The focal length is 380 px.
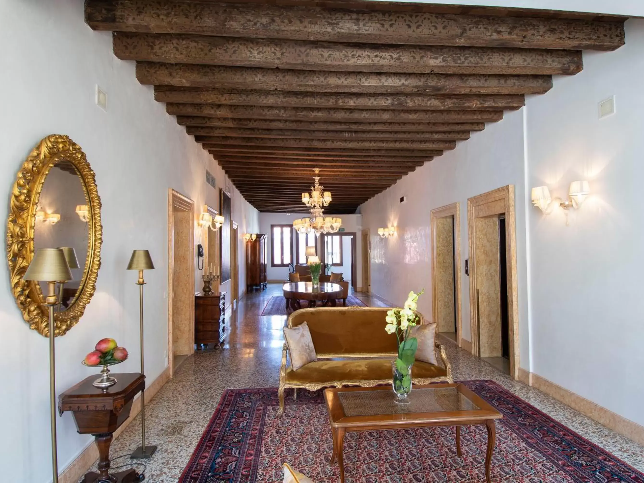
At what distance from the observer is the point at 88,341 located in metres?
2.81

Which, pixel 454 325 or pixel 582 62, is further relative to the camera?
pixel 454 325

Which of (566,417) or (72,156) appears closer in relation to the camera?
(72,156)

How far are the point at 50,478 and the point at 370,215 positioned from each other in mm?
11651

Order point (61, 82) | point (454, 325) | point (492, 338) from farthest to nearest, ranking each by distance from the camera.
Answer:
point (454, 325)
point (492, 338)
point (61, 82)

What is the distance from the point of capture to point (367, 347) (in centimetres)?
424

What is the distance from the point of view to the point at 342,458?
7.77 feet

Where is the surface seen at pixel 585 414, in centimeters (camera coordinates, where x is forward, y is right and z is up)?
(350, 244, -160)

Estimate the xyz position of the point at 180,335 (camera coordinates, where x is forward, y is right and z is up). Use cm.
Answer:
(577, -210, -140)

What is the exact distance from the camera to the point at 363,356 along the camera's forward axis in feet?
13.8

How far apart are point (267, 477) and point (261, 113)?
3.83 meters

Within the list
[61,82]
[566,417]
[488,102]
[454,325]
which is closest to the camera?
[61,82]

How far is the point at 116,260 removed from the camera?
10.7ft

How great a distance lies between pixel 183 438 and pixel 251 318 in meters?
5.40

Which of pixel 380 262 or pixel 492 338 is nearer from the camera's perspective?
pixel 492 338

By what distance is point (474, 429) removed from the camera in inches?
128

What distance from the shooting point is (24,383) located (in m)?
2.14

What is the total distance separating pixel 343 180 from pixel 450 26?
21.3 feet

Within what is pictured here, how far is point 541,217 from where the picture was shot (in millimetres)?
4120

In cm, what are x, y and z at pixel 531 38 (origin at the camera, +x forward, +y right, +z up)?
(311, 172, 167)

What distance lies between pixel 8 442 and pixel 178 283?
146 inches

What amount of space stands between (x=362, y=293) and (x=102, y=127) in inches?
458

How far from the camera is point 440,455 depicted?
2857 mm
